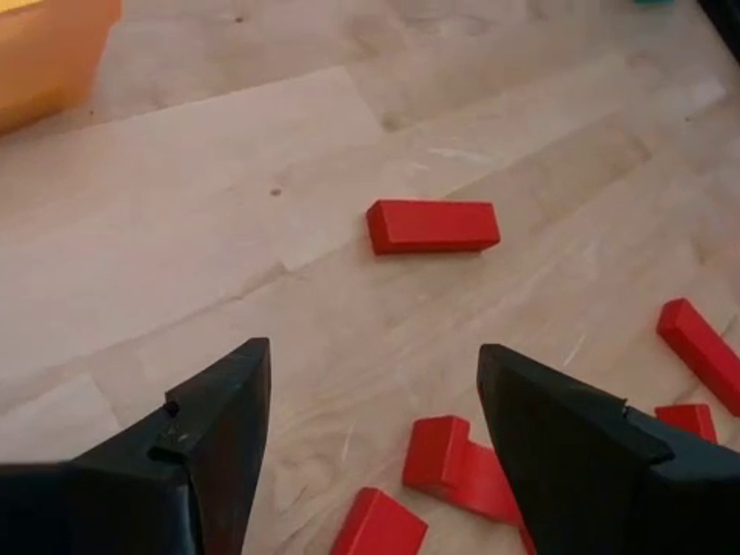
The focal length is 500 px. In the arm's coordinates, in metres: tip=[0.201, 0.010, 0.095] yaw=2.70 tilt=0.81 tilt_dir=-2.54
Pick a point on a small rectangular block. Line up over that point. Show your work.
Small rectangular block: at (384, 529)
Going straight down, the gripper lands at: (230, 407)
Offset right in the picture ≈ 0.062 m
Offset up in the picture ≈ -0.047 m
Picture right, in the arm's axes = (cos(yaw), sin(yaw)) = (cos(2.70), sin(2.70)) = (-0.904, 0.427)
Picture up, in the arm's axes = (-sin(yaw), cos(yaw)) = (-0.427, -0.904)
Move = offset right × picture right + offset up × picture up = 0.062 × (-0.904, 0.427) + (-0.047) × (-0.427, -0.904) = (-0.036, 0.069) m
Target = tip + move = (0.201, 0.010) + (-0.036, 0.069) = (0.165, 0.079) m
Distance to move = √((-0.036)² + 0.069²) = 0.078 m
Already lined up (within 0.02 m)? 0.078 ≥ 0.02, so no
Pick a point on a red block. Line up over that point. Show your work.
Red block: at (692, 339)
Going straight down, the gripper lands at: (230, 407)
Offset right in the picture ≈ 0.309 m
Offset up in the picture ≈ 0.054 m
Picture right, in the arm's axes = (cos(yaw), sin(yaw)) = (cos(2.70), sin(2.70)) = (-0.904, 0.427)
Picture up, in the arm's axes = (-sin(yaw), cos(yaw)) = (-0.427, -0.904)
Move = offset right × picture right + offset up × picture up = 0.309 × (-0.904, 0.427) + 0.054 × (-0.427, -0.904) = (-0.302, 0.083) m
Target = tip + move = (0.201, 0.010) + (-0.302, 0.083) = (-0.101, 0.093) m
Distance to move = √((-0.302)² + 0.083²) = 0.313 m
Already lined up (within 0.02 m)? 0.313 ≥ 0.02, so no
